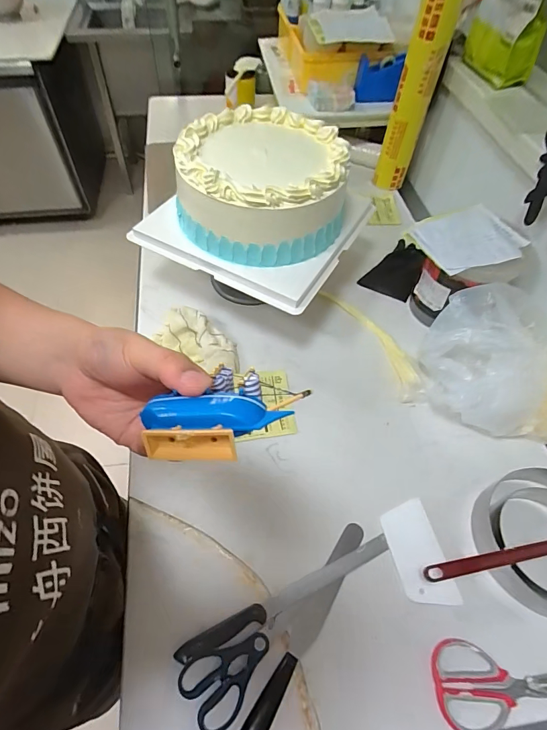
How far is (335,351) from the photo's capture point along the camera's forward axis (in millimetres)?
766

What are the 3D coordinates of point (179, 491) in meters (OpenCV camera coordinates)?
(-0.154, 0.208, 0.587)

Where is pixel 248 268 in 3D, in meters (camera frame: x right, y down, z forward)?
(-0.046, -0.163, 0.669)

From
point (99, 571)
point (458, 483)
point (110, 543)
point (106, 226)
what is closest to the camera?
point (99, 571)

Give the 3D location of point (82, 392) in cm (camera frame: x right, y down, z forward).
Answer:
(-13.6, 2.1, 25.9)

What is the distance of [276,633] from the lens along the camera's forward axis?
0.47 m

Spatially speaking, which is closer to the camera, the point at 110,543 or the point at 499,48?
the point at 110,543

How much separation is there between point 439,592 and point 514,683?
0.12 meters

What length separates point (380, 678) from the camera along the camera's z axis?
0.45m

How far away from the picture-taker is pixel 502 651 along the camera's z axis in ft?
1.58

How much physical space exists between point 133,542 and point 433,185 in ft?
3.61

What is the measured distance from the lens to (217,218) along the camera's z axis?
646 mm

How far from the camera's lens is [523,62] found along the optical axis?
84.8 cm

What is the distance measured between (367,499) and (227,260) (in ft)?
1.53

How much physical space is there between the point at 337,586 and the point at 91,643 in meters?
0.32

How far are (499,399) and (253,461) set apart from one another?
0.41 m

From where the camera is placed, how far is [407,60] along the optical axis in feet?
3.15

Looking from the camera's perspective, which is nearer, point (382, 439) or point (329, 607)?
point (329, 607)

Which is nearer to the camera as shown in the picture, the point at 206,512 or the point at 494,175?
the point at 206,512

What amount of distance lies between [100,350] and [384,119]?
117.7 cm

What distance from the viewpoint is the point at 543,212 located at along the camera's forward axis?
752mm

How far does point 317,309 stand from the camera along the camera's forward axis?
843 millimetres

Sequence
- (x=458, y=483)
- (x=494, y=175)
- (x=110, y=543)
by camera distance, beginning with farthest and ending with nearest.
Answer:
(x=494, y=175) > (x=458, y=483) > (x=110, y=543)
